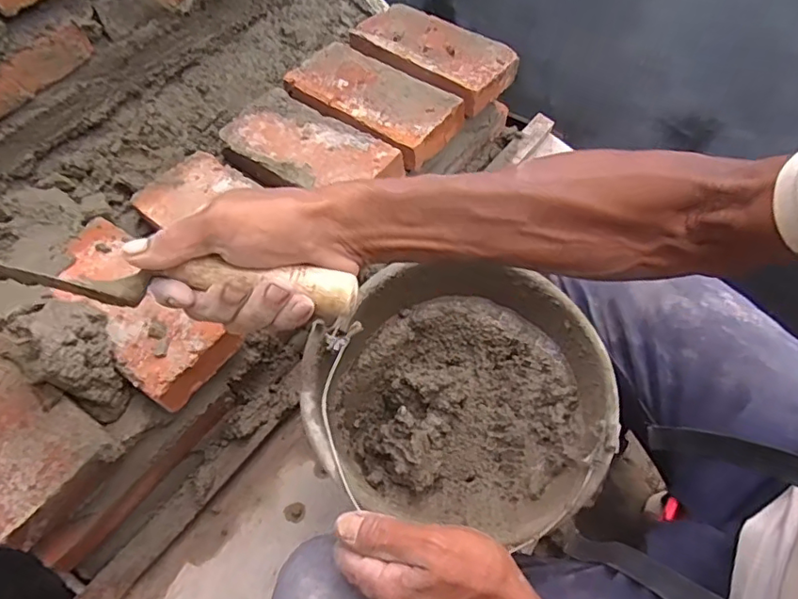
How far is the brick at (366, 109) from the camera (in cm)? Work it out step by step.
Opposite edges: (309, 57), (446, 144)
Physical size ≈ 19.2 cm
Apparent size = √((446 − 309)² + (144 − 57)²) = 162 px
Focal length ≈ 550 px
Distance = focal length × physical size ÷ apparent size = 550 × 19.2 ÷ 162 = 65.2 cm
